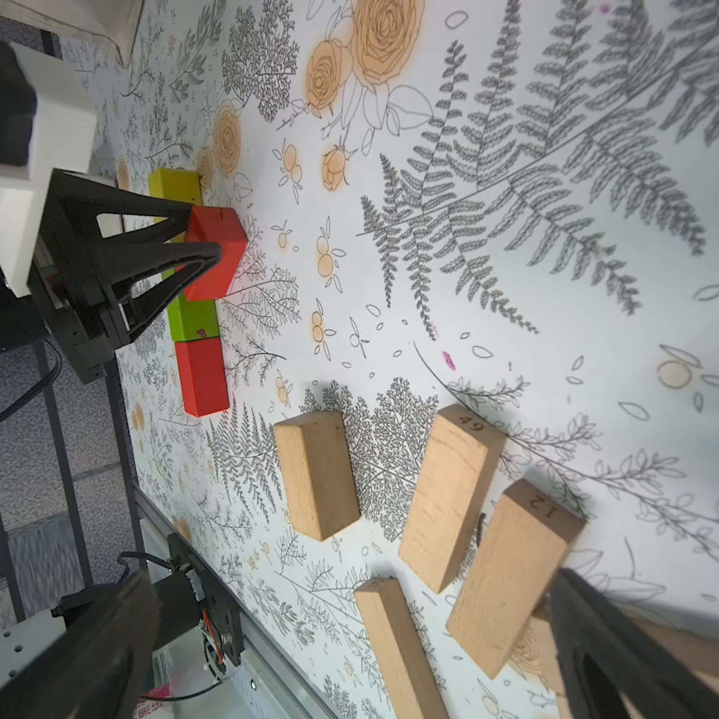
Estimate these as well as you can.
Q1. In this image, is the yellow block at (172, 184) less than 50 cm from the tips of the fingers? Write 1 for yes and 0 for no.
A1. 1

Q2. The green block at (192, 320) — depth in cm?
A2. 31.9

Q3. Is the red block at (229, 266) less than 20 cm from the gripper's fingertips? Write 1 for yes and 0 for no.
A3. 0

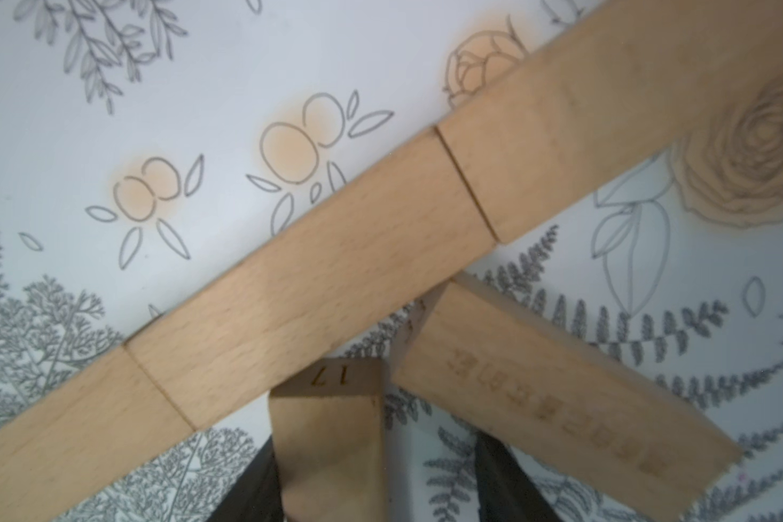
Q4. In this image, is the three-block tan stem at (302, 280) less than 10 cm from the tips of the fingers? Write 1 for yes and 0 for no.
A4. 1

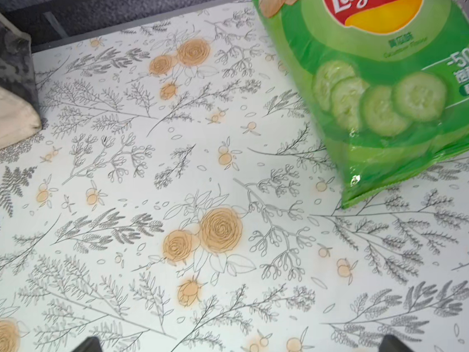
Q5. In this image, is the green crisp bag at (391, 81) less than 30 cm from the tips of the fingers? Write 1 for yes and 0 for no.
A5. 1

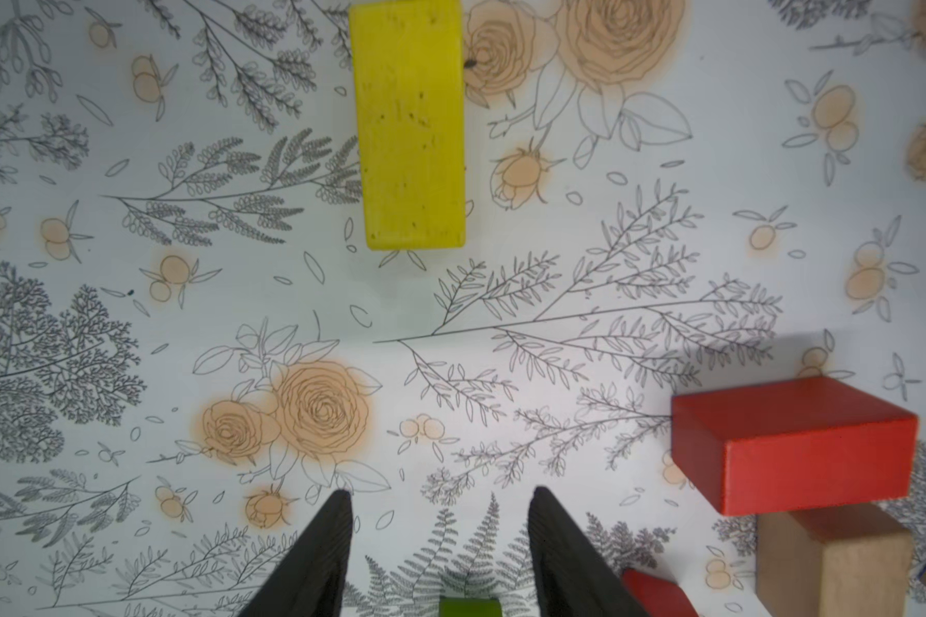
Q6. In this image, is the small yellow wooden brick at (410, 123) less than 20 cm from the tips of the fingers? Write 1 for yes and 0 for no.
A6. 1

